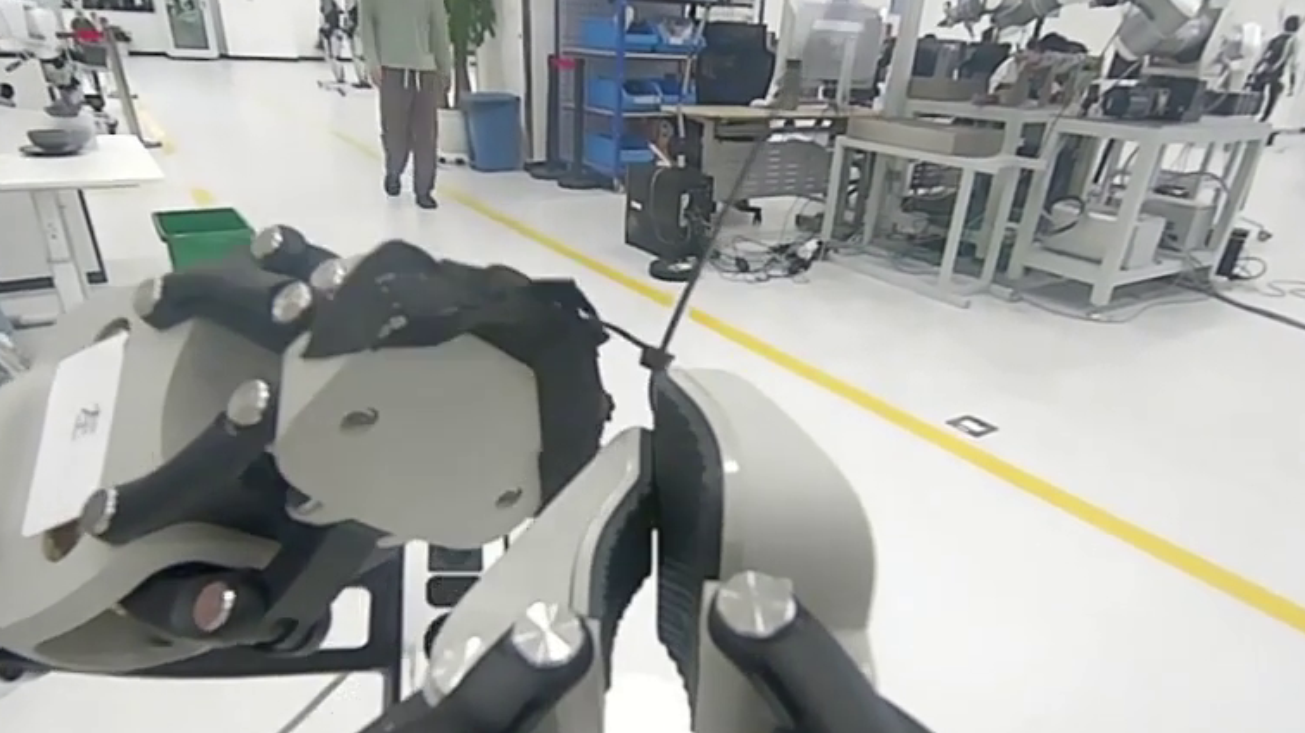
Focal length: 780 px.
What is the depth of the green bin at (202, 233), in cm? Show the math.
Real size ≈ 23.5 cm
Edge pixels: (165, 242), (247, 223)
Size in pixels = √((247 - 165)² + (242 - 223)²) = 84 px
Distance = focal length · real size / size in pixels = 780 · 23.5 / 84 = 218.2 cm
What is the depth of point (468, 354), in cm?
12.0
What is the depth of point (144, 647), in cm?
15.3
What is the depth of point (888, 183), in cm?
417.2
